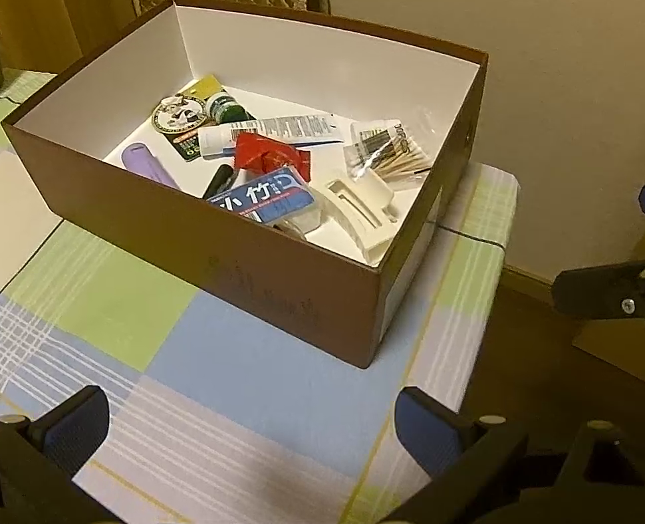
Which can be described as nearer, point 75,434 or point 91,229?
point 75,434

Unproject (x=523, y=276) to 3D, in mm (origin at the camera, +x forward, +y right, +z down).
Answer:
(1249, 539, 35)

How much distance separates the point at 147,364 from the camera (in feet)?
1.131

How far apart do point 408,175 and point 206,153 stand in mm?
191

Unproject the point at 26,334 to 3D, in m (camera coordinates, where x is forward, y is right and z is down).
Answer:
(0.357, -0.244, 0.061)

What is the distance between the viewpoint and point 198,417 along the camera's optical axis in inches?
12.60

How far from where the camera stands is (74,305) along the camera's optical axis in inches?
14.78

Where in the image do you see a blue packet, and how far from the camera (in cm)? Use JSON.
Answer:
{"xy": [266, 199], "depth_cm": 39.4}

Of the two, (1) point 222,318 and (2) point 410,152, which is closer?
(1) point 222,318

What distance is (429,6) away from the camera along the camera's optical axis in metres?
0.811

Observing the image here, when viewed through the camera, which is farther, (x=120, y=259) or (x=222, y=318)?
(x=120, y=259)

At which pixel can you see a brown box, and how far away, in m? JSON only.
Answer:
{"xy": [223, 274], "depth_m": 0.336}

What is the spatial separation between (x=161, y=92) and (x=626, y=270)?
1.672ft

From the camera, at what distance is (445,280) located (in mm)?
387

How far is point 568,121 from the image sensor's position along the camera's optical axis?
2.846ft

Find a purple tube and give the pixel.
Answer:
(148,164)

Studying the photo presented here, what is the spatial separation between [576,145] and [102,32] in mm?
1062

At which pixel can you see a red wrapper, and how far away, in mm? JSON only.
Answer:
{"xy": [270, 155], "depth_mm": 430}

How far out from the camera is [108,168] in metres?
0.301

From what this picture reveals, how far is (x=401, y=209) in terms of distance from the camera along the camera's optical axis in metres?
0.423

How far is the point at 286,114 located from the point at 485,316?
292 mm
